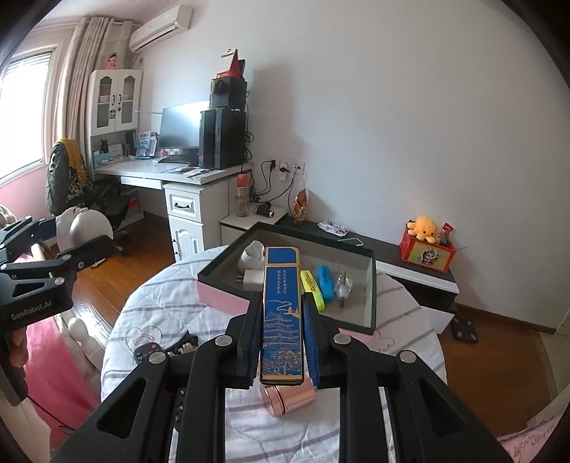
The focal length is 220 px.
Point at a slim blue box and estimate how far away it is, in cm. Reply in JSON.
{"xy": [281, 335], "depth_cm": 9.1}
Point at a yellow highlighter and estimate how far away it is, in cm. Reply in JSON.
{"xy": [309, 285], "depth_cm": 38.7}
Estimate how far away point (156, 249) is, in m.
1.665
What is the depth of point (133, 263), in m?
1.465
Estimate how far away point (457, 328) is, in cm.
108.7
